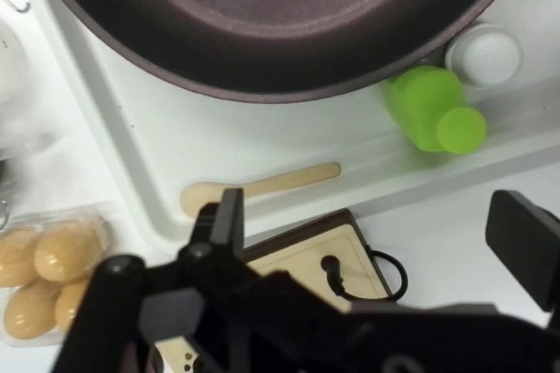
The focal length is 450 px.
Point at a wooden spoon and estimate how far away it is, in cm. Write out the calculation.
Position in the image: (260, 184)
Edge pixels: (180, 205), (328, 162)
Span in the image = sqrt((328 - 180)**2 + (205 - 162)**2) = 154 px
Actual span ~ 12.3 cm
Depth = focal length * actual span / span in the image = 450 * 12.3 / 154 = 35.9 cm
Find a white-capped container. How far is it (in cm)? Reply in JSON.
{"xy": [486, 54], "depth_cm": 23.4}
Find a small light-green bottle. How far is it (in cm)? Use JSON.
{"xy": [429, 100], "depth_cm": 22.5}
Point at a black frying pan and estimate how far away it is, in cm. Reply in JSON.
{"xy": [279, 70], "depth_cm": 29.2}
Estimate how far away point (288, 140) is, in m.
0.334
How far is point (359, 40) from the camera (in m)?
0.290
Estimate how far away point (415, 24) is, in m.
0.270
